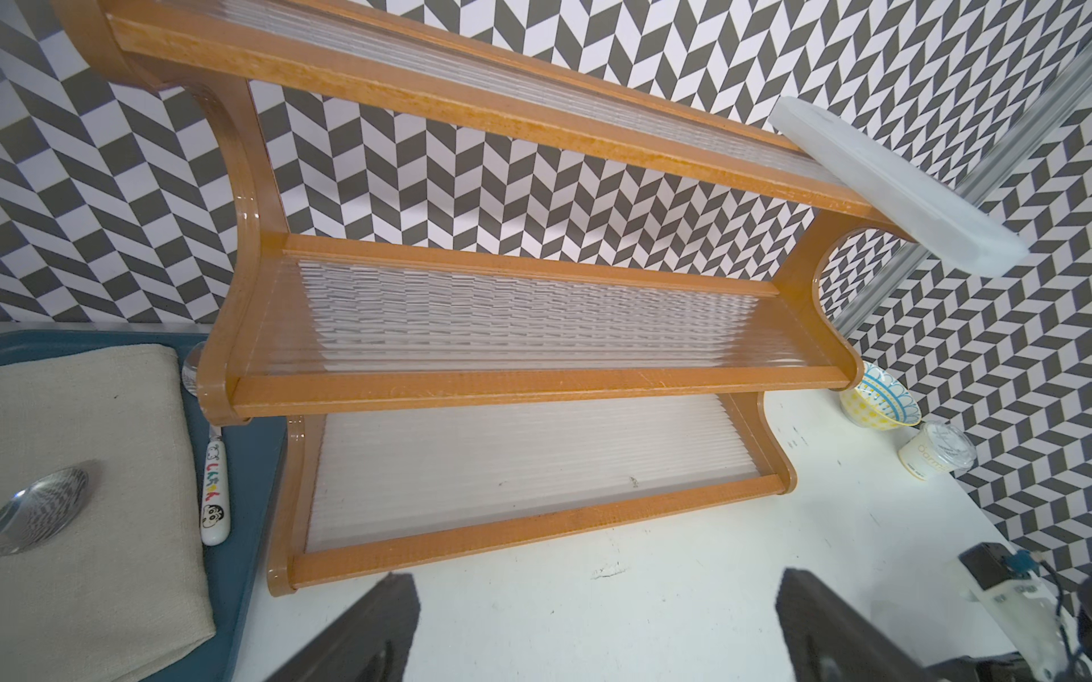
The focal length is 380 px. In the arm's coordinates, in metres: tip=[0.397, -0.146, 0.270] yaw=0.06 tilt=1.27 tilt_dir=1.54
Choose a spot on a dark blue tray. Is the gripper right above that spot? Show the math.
Dark blue tray: at (248, 531)
Going straight down, the gripper lands: below the image
Gap right in the image ~ -0.188 m
Gap up in the image ~ 0.090 m
Image right, in the arm's axes = (cos(yaw), sin(yaw)) = (cos(0.06), sin(0.06)) = (0.998, 0.060)
Image up, in the arm's axes = (-sin(yaw), cos(yaw)) = (-0.060, 0.998)
Move = gap right * image right + gap up * image up = -0.188 * (0.998, 0.060) + 0.090 * (-0.060, 0.998) = (-0.193, 0.079) m
Target = tip + move = (0.397, -0.146) + (-0.193, 0.079) = (0.204, -0.067) m
Distance to move = sqrt((-0.193)**2 + 0.079**2) = 0.209 m
Lined up (within 0.02 m)? 0.209 >= 0.02, so no
